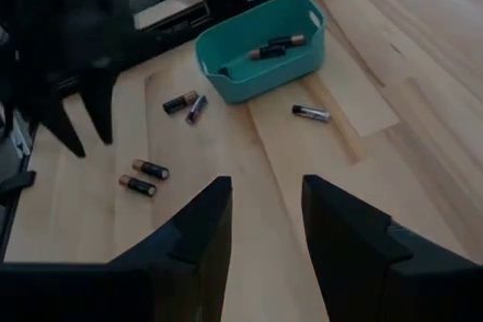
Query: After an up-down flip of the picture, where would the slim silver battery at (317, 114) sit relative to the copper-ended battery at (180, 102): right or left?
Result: right
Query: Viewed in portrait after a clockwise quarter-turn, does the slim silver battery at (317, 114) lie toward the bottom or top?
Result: bottom
